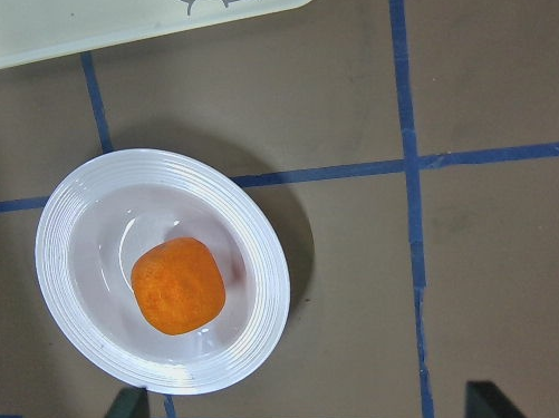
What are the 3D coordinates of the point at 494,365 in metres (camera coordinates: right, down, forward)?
(0.177, 0.129, 0.432)

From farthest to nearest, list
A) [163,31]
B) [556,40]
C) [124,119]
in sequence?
[124,119]
[163,31]
[556,40]

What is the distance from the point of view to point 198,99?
0.41 metres

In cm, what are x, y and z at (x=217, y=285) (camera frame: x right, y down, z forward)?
(-5.0, 6.1, 41.0)

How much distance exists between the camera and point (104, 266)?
456 millimetres

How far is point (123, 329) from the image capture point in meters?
0.47

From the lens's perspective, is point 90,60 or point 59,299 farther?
point 59,299

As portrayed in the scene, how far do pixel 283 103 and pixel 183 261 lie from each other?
0.469 ft

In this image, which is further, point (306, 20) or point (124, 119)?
point (124, 119)

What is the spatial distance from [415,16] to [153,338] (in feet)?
1.12

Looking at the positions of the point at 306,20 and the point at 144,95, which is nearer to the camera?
the point at 306,20

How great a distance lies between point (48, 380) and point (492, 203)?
460mm

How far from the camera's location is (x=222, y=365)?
445mm

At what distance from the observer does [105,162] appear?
401 millimetres

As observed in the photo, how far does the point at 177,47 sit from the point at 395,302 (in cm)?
26.8

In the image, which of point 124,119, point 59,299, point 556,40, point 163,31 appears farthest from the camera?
point 59,299

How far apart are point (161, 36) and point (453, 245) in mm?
278

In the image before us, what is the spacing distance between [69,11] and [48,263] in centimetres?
20.9

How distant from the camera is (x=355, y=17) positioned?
367 mm

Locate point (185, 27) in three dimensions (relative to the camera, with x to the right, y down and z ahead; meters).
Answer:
(-0.070, -0.136, 0.385)

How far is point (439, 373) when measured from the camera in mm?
444

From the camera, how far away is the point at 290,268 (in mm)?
439

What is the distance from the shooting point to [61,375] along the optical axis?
1.726 feet
